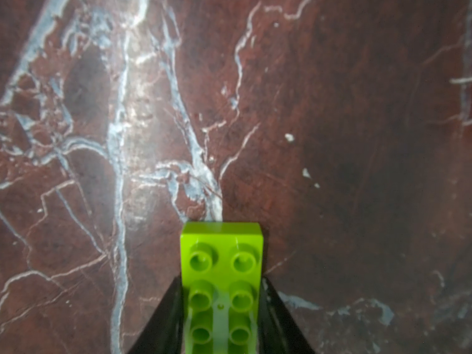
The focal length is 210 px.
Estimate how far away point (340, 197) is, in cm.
8.4
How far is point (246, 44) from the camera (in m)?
0.072
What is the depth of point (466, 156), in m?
0.079
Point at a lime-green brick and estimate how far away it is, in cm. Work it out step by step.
Position in the image: (221, 247)
Endpoints: (183, 290), (258, 290)
Span in pixels = 258 - 183 = 75 px
True span ≈ 3.0 cm
Distance = focal length · true span / span in pixels = 210 · 3.0 / 75 = 8.4 cm
